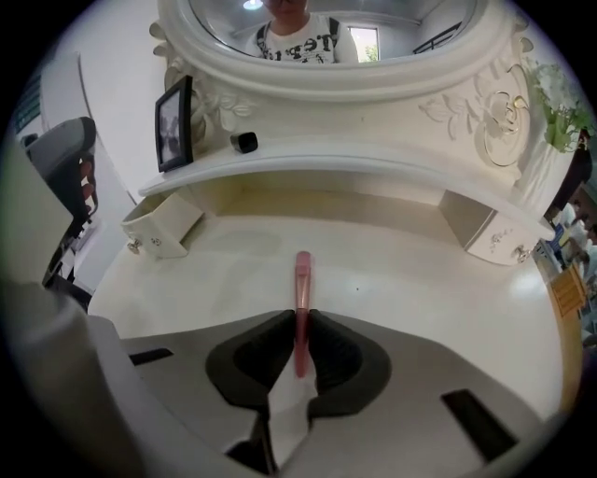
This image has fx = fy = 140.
Tell me the distance between the camera and the spot at (273, 189). Answer in inches.
10.1

What's the camera-distance offset of the spot at (399, 259) beyond the spot at (411, 310)? Answer in inches.
1.4

Let me know the depth of the slim pink makeup brush at (301, 275). Answer in inches.
5.1

Please estimate how far the spot at (398, 139) lies from the slim pink makeup brush at (301, 275). Answer in inches.
8.8

Report the depth value at the spot at (398, 139). Answer in inches.
5.9

Tell me the distance between the camera and the spot at (322, 217). Answer in inches.
7.5

Give me the depth of the spot at (424, 252). Answer in inches.
5.3

What distance is the spot at (291, 220) from the camera at? Answer in inches.
7.6

